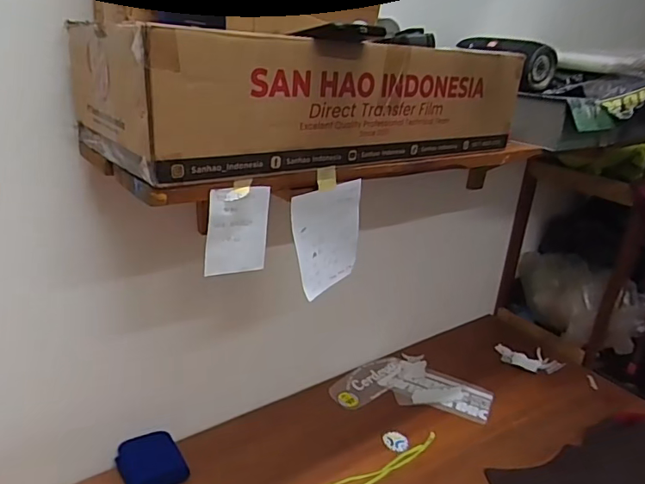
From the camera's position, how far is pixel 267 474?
99.0 centimetres

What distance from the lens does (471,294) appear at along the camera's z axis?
5.082ft

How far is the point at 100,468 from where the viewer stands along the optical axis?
38.42 inches

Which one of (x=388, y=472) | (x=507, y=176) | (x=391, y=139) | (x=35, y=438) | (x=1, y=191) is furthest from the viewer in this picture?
(x=507, y=176)

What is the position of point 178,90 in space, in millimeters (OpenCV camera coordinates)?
(-141, -149, 494)

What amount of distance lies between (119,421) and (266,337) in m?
0.333

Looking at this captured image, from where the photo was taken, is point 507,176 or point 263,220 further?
point 507,176

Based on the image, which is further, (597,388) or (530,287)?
(530,287)

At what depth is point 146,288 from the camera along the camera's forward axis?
996 millimetres

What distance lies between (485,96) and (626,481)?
84.5 centimetres

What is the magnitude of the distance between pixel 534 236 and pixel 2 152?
1.425 meters

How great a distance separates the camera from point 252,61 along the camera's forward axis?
20.88 inches

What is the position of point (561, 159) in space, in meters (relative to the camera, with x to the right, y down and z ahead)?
(0.649, -0.223, 1.361)

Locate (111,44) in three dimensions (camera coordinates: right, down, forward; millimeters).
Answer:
(-222, -208, 530)

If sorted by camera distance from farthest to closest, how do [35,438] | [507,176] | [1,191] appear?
[507,176] > [35,438] > [1,191]

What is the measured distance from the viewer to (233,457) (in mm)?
1020

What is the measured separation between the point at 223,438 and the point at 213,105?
0.776 meters

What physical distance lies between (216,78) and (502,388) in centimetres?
111.0

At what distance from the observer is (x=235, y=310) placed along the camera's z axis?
3.510 ft

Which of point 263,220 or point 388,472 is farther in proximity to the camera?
point 388,472

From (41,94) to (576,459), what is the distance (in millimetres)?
1253

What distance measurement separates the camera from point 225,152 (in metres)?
0.538

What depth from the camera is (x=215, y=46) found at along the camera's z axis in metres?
0.501
